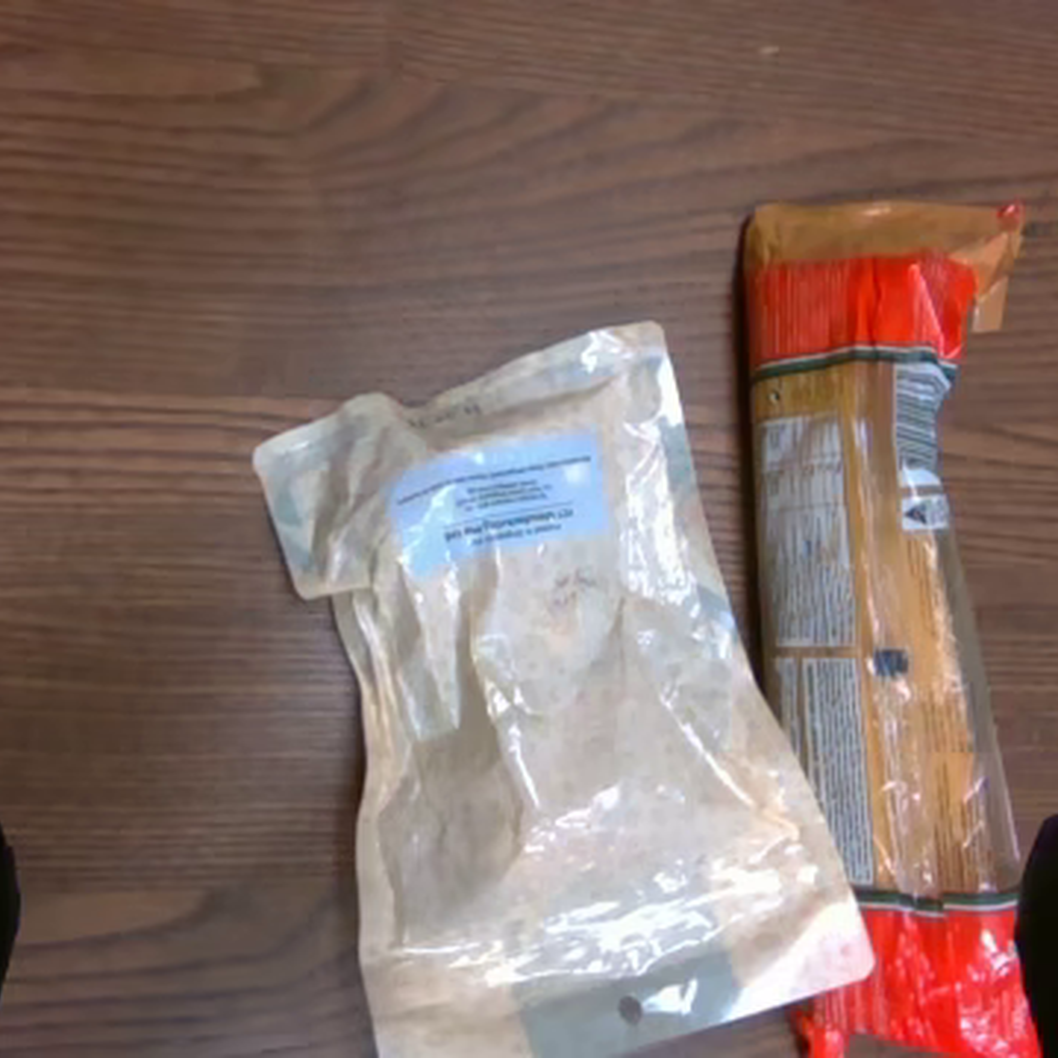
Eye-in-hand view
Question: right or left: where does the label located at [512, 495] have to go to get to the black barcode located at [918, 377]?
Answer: right

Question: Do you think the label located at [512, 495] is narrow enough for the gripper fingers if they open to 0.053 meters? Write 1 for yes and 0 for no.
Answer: 1

